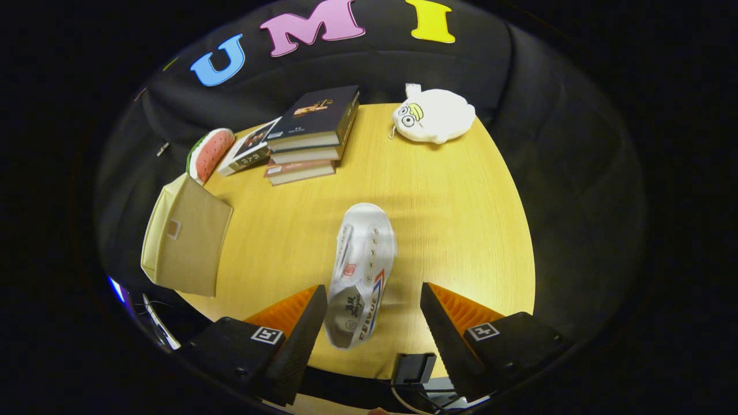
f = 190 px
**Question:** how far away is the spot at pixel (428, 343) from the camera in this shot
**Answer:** 0.205 m.

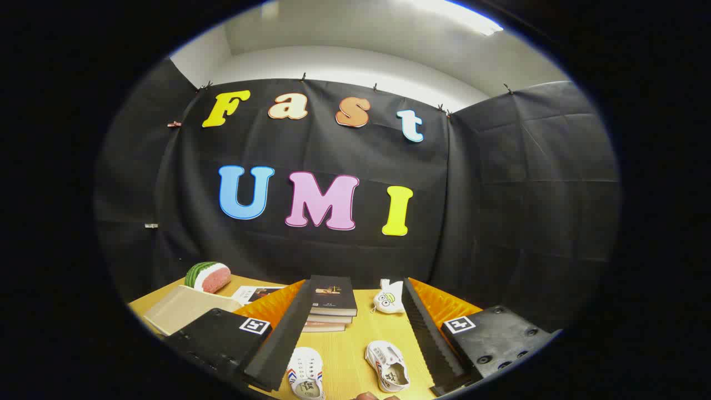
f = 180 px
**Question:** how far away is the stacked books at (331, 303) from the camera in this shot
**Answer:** 0.477 m.

